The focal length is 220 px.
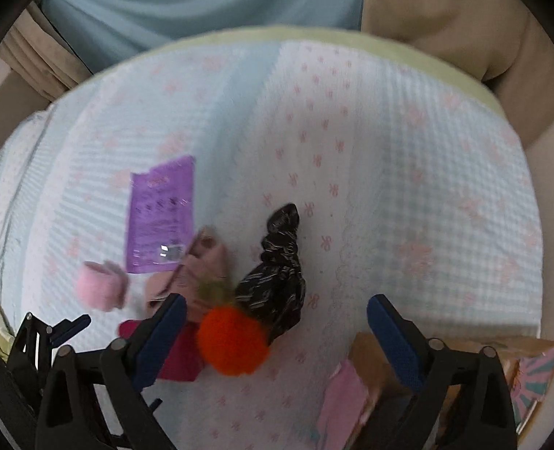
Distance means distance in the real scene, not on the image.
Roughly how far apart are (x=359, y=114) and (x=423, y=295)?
20.6cm

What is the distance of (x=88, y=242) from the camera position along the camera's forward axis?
230 millimetres

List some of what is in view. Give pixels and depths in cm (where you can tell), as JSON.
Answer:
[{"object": "pompom", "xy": [233, 343], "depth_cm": 13.8}, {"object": "blue curtain", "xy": [202, 12]}]

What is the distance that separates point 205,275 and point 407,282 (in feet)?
0.593

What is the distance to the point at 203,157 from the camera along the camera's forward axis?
23.5cm

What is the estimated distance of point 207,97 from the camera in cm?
26.4

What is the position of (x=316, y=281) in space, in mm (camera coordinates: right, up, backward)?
(34, -48, -185)

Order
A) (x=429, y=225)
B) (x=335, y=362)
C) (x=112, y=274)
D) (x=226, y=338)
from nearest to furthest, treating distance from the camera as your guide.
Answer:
(x=226, y=338)
(x=335, y=362)
(x=429, y=225)
(x=112, y=274)

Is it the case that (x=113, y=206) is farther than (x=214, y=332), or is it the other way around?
(x=113, y=206)

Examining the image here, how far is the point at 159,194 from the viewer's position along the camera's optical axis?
23.0cm

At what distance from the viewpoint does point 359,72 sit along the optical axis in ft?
0.799

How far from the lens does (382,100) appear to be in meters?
0.227

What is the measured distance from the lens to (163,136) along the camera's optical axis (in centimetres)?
25.5

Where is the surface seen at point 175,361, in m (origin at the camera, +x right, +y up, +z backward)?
(-0.082, -0.110, -0.141)

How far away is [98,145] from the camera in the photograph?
0.929 ft

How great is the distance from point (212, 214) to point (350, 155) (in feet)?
0.495

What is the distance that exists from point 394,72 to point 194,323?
0.403m

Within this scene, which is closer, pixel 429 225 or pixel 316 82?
pixel 429 225
